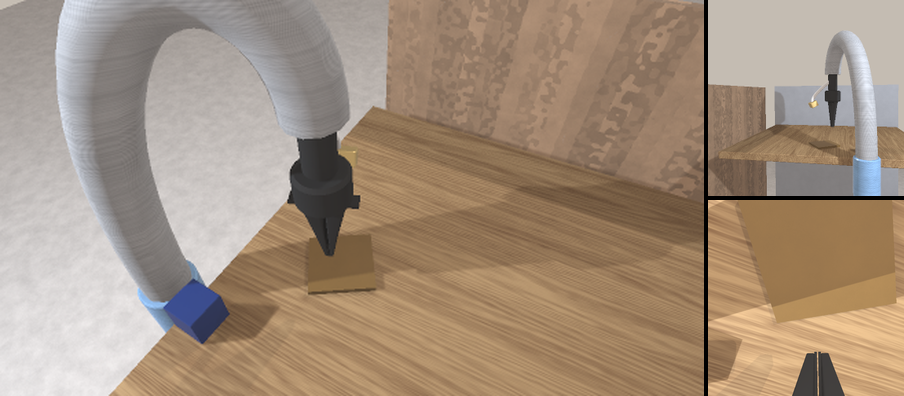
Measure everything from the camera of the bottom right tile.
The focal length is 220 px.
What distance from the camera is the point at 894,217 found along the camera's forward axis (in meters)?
0.163

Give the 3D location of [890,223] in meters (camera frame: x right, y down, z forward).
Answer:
(0.060, -0.053, 0.156)

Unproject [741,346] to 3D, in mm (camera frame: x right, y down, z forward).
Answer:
(-65, 48, 221)

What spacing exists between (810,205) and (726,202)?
0.063m

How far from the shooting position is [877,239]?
162 millimetres

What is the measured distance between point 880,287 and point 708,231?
0.143 meters

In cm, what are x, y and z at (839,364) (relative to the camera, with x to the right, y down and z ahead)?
(3.5, 6.9, 22.6)

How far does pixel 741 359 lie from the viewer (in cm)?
22.9

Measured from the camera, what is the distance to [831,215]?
6.13 inches

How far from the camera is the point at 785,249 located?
0.551 ft

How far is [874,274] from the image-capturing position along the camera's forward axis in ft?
0.568

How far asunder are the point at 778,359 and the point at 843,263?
120mm

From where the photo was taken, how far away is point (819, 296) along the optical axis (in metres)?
0.184

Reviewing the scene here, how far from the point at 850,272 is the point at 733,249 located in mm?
95

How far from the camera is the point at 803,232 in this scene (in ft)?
0.531

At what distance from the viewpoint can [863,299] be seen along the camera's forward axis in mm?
183

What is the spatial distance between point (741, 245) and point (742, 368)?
0.131 metres
